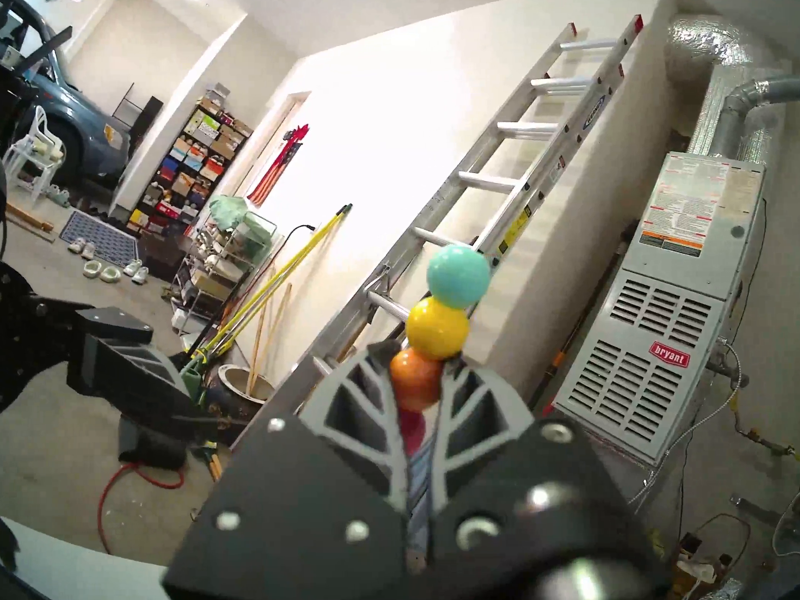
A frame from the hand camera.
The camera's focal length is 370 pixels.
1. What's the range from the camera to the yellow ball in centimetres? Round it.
10 cm
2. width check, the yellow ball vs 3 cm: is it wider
nope
